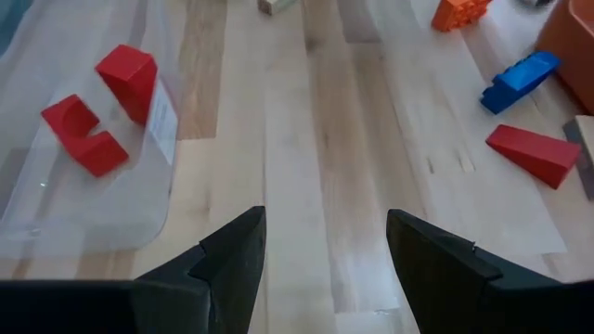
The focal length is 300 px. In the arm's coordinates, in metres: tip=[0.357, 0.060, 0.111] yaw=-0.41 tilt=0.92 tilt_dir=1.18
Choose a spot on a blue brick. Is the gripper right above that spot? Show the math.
Blue brick: pixel (520, 78)
Spot straight below the gripper: (319, 285)
Error right in the image ≈ 0.176 m
Error up in the image ≈ 0.163 m
Image right, in the arm's axes = (cos(yaw), sin(yaw)) = (cos(-0.41), sin(-0.41)) = (0.917, -0.399)
Image up, in the arm's axes = (-sin(yaw), cos(yaw)) = (0.399, 0.917)
Move = error right * image right + error up * image up = 0.176 * (0.917, -0.399) + 0.163 * (0.399, 0.917) = (0.226, 0.079) m
New position = tip + move = (0.357, 0.060) + (0.226, 0.079) = (0.583, 0.139) m
Length of the move = sqrt(0.226^2 + 0.079^2) = 0.239 m
Lined up (within 0.02 m)? 0.239 >= 0.02, so no
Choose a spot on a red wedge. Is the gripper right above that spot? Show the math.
Red wedge: pixel (529, 153)
Spot straight below the gripper: (319, 285)
Error right in the image ≈ 0.173 m
Error up in the image ≈ 0.099 m
Image right, in the arm's axes = (cos(yaw), sin(yaw)) = (cos(-0.41), sin(-0.41)) = (0.917, -0.399)
Image up, in the arm's axes = (-sin(yaw), cos(yaw)) = (0.399, 0.917)
Move = error right * image right + error up * image up = 0.173 * (0.917, -0.399) + 0.099 * (0.399, 0.917) = (0.198, 0.022) m
New position = tip + move = (0.357, 0.060) + (0.198, 0.022) = (0.555, 0.082) m
Length of the move = sqrt(0.198^2 + 0.022^2) = 0.199 m
Lined up (within 0.02 m)? 0.199 >= 0.02, so no
